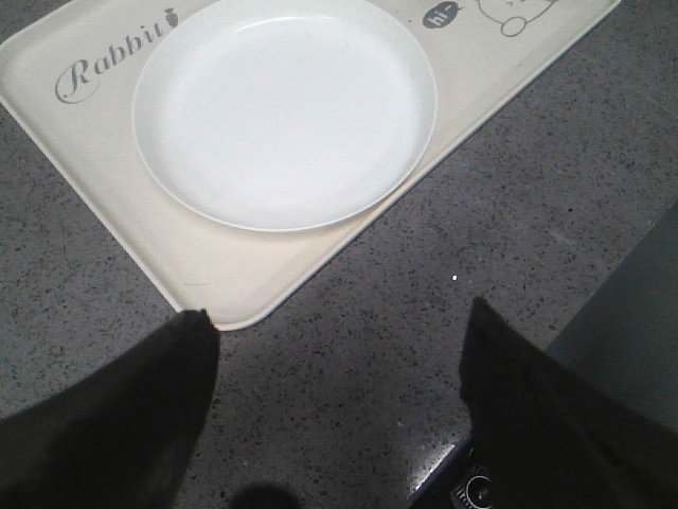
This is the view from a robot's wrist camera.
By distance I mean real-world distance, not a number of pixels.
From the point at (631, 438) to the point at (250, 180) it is 27cm.
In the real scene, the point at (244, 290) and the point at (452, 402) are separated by 12cm, point to point.
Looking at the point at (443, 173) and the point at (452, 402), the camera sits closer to the point at (452, 402).
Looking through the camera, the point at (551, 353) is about 27cm away.
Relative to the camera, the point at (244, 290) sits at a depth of 29cm.
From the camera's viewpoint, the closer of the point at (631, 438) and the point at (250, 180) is the point at (631, 438).
